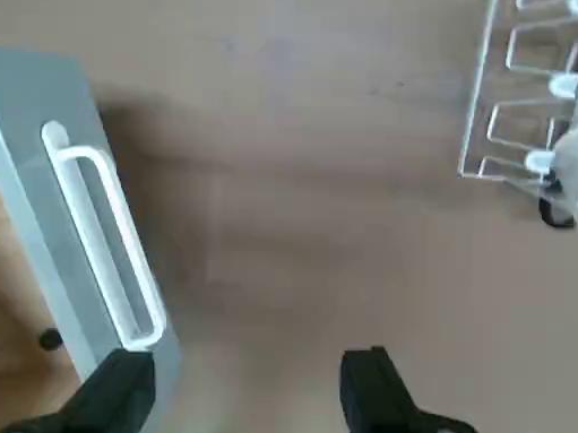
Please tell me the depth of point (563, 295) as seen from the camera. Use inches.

approx. 24.2 in

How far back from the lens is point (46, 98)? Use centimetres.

approx. 31.3 cm

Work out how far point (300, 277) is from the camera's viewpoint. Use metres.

approx. 0.613 m

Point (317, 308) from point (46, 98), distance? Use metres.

approx. 0.438 m

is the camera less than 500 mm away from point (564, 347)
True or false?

false

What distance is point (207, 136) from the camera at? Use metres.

approx. 0.557 m

